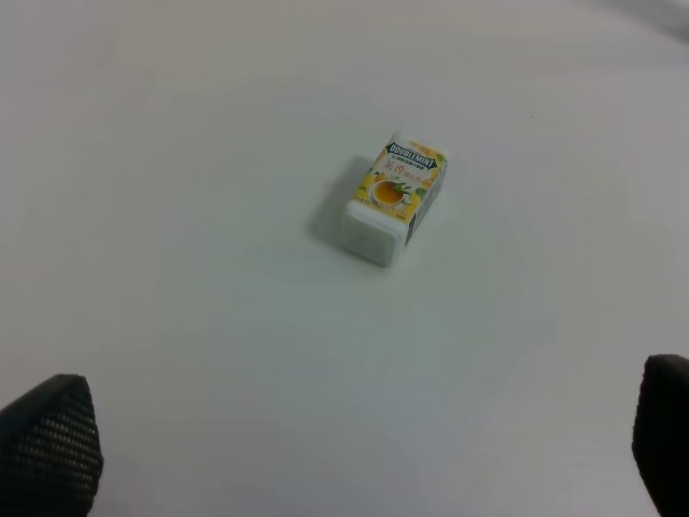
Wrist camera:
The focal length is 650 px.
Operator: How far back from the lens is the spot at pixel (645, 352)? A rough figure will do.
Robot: It's about 40 cm away.
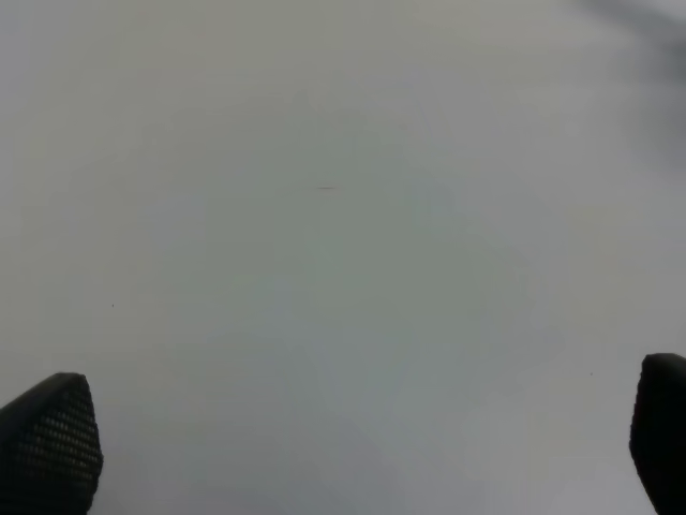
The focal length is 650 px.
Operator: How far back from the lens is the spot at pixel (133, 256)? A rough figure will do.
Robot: It's about 42 cm away.
